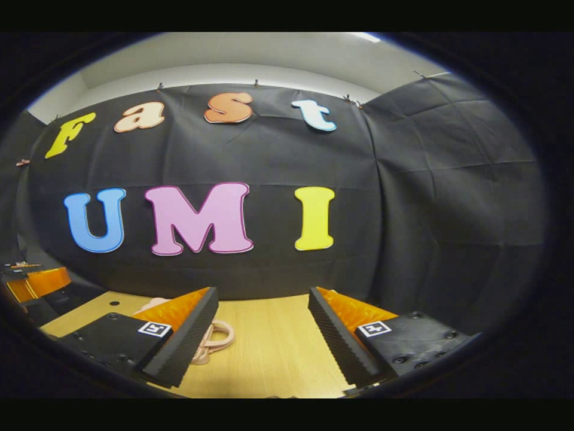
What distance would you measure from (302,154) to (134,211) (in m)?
0.683

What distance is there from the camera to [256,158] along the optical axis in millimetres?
604

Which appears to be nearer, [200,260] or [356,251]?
[200,260]

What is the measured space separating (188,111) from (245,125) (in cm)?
25.9

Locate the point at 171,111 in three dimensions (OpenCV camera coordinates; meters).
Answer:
(-0.444, -0.514, 0.493)

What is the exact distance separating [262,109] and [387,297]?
44.62 inches

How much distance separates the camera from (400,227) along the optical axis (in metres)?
0.715

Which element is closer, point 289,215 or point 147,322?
point 147,322

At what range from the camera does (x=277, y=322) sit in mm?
528

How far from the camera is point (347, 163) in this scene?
72.7 centimetres

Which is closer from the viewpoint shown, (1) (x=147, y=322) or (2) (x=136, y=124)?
(1) (x=147, y=322)

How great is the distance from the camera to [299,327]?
0.499 meters

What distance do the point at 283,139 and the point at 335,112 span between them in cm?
36.7

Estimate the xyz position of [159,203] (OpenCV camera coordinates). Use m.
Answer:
(-0.432, -0.056, 0.506)

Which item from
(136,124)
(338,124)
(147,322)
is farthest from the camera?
(338,124)

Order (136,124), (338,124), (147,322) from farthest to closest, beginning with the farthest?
1. (338,124)
2. (136,124)
3. (147,322)

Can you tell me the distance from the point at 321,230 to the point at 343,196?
0.186 meters

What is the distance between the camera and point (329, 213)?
0.707m

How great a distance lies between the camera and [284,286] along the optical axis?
2.227 feet

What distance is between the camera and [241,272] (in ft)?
2.034

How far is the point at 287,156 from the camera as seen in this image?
638 millimetres

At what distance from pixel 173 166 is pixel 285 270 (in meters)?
0.608

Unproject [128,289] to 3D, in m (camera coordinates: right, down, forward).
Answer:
(-0.686, 0.358, 0.480)
